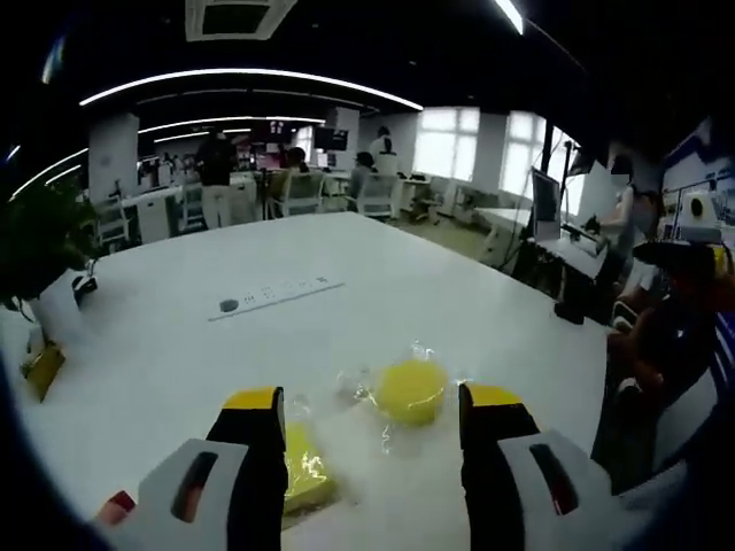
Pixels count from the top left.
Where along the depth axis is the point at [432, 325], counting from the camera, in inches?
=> 16.5 inches.
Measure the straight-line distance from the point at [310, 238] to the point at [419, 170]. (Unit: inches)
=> 208.4 inches.
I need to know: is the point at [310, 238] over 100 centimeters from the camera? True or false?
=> False.
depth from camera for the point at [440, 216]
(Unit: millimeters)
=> 4906 millimeters.
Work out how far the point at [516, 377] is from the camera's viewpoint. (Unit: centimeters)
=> 30.6 centimeters.
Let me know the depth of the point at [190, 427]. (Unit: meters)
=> 0.178 meters.
